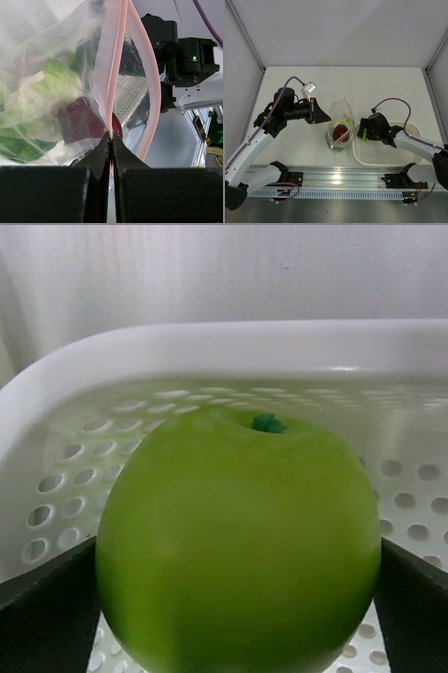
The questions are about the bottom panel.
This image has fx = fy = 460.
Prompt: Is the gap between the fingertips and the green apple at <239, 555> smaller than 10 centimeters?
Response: Yes

